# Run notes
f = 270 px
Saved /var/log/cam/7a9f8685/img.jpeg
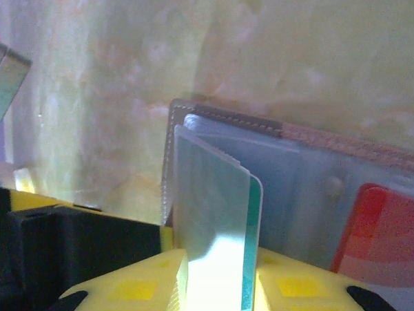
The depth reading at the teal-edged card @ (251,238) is 78 mm.
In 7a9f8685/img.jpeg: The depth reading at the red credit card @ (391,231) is 71 mm.
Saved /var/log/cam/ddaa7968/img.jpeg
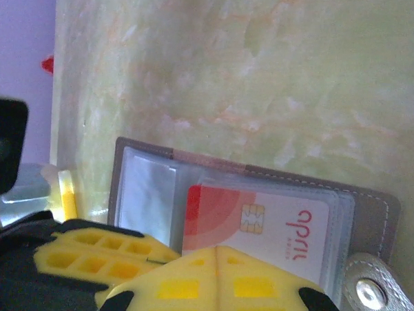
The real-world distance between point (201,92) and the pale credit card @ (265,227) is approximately 98 mm.
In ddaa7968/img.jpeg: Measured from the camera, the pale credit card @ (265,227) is 107 mm away.
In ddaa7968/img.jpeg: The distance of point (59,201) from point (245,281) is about 373 mm.
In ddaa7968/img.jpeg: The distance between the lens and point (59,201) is 374 mm.
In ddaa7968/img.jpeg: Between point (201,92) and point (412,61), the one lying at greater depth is point (201,92).
